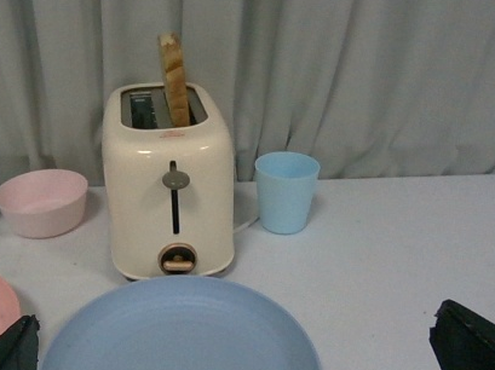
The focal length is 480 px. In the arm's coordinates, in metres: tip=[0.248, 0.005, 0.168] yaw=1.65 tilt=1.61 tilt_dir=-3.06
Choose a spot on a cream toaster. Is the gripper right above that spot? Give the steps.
Cream toaster: at (168, 173)
Spot straight below the gripper: below the picture
Offset right in the picture ≈ -0.020 m
Offset up in the picture ≈ 0.316 m
Picture right, in the arm's axes = (cos(yaw), sin(yaw)) = (cos(1.65), sin(1.65)) = (-0.079, 0.997)
Picture up, in the arm's axes = (-sin(yaw), cos(yaw)) = (-0.997, -0.079)
Move = offset right × picture right + offset up × picture up = -0.020 × (-0.079, 0.997) + 0.316 × (-0.997, -0.079) = (-0.313, -0.045) m
New position = tip + move = (0.248, 0.005) + (-0.313, -0.045) = (-0.065, -0.040) m
Length of the move = √((-0.313)² + (-0.045)²) = 0.316 m
Lined up (within 0.02 m)? 0.316 ≥ 0.02, so no
